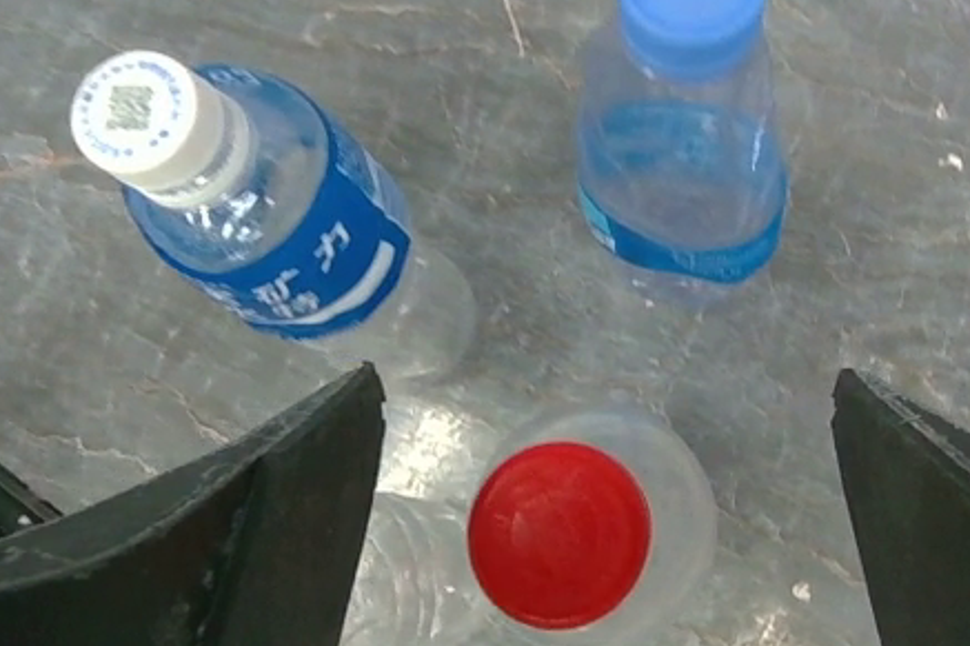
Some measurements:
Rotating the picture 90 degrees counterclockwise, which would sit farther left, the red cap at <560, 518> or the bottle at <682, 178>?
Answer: the bottle
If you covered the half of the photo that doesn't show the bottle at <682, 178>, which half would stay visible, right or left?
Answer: right
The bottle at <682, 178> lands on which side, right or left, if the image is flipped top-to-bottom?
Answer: right
